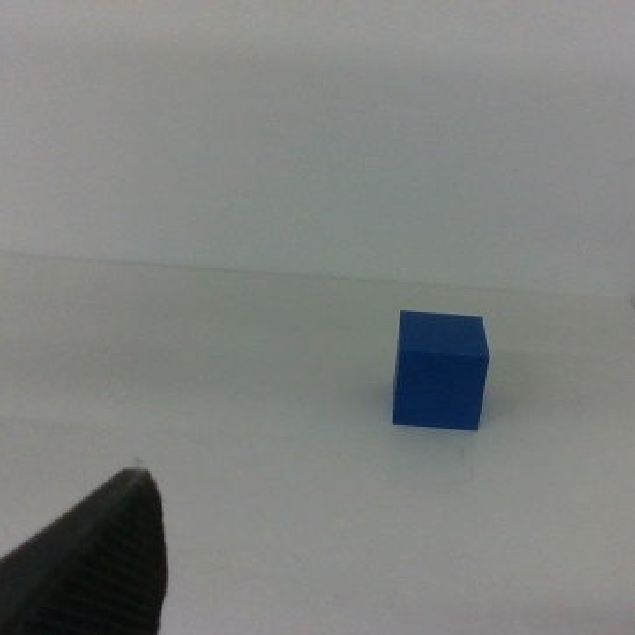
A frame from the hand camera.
Operator: The gripper tips — how far from the blue cube, in centimeters? Round it.
Robot: 32 cm.
